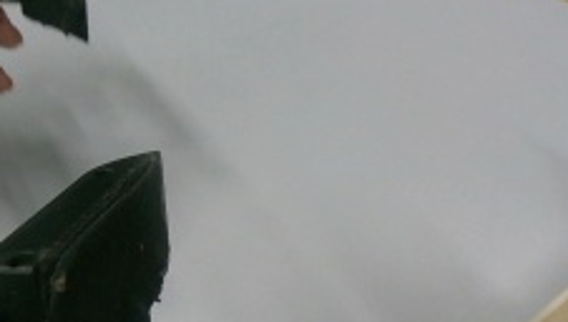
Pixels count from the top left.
> How much more depth does the spot at (252,23) have than the spot at (270,149) in inches? Digits only.
4.3
> Is the spot at (89,106) set back farther from the camera than the spot at (360,217)? Yes or no?
Yes
> Tell me the distance between the spot at (252,23) and the spot at (360,217). Answer in inches. Digits only.
9.2
> please estimate depth for the spot at (114,235)
Answer in inches. Digits only.
3.0
> Please determine how far apart the spot at (114,235) and the spot at (471,124) are. Answer in inches. Digits only.
13.1
> Compute the depth of the spot at (471,124) in camera coordinates. Answer in inches. Digits only.
14.6
> What's the depth to the spot at (199,205) in inches? Digits only.
13.7
> Estimate how far the spot at (199,205) lies from the spot at (89,106) in the physical scene. Answer in inches. Digits only.
5.5
